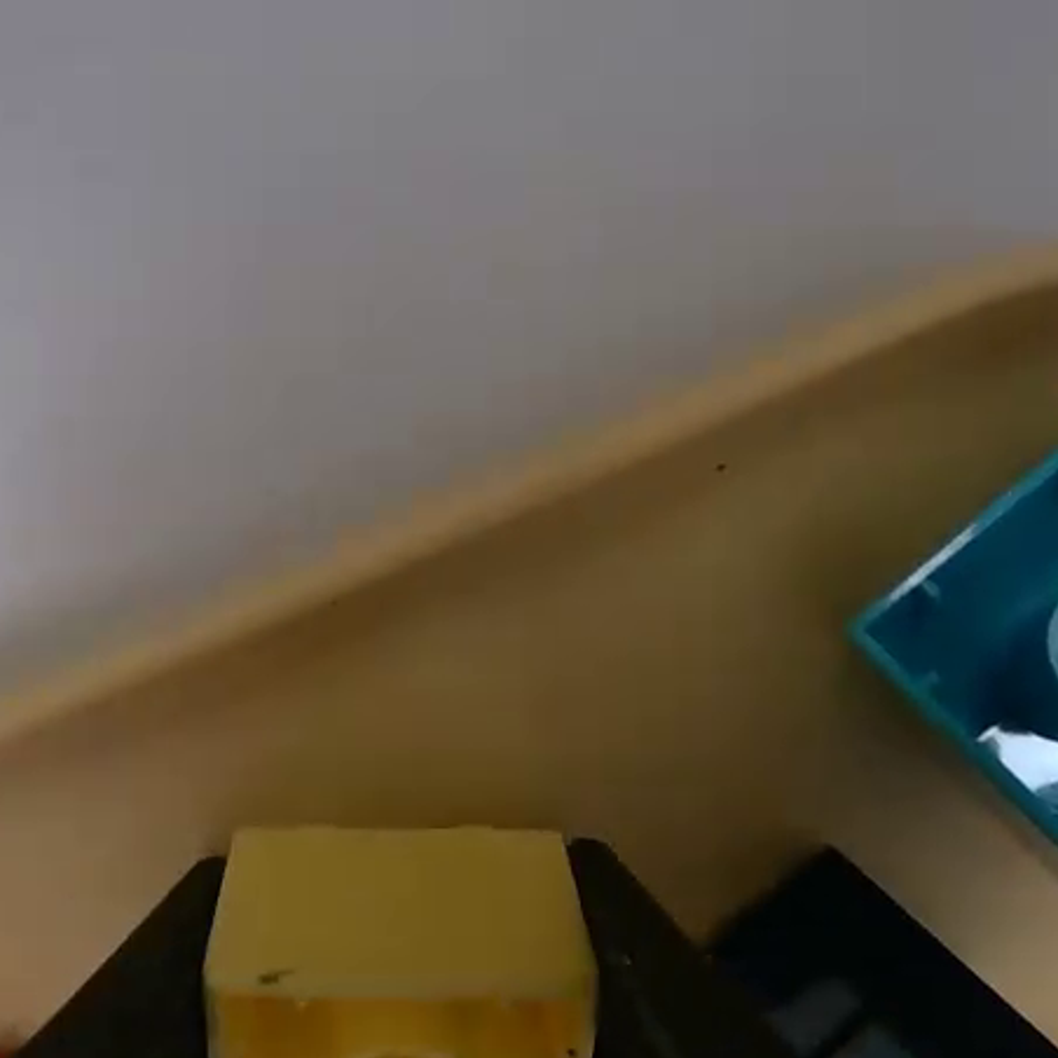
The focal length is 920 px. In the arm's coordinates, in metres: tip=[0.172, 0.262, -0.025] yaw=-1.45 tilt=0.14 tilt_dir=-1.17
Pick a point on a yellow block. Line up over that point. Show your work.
Yellow block: pixel (399, 939)
Going straight down, the gripper lands at: (399, 902)
Offset right in the picture ~ -0.003 m
Offset up in the picture ~ 0.010 m, after correcting for the viewing angle (in raw pixels, the point is below the landing spot)
Picture right, in the arm's axes = (cos(yaw), sin(yaw)) = (cos(-1.45), sin(-1.45)) = (0.121, -0.993)
Picture up, in the arm's axes = (-sin(yaw), cos(yaw)) = (0.993, 0.121)
Move = offset right * picture right + offset up * picture up = -0.003 * (0.121, -0.993) + 0.010 * (0.993, 0.121) = (0.010, 0.004) m
Goal = tip + move = (0.172, 0.262) + (0.010, 0.004) = (0.182, 0.266) m
Distance to move = sqrt(0.010**2 + 0.004**2) = 0.011 m
Lined up before the move (within 0.02 m)? 0.011 < 0.02, so yes
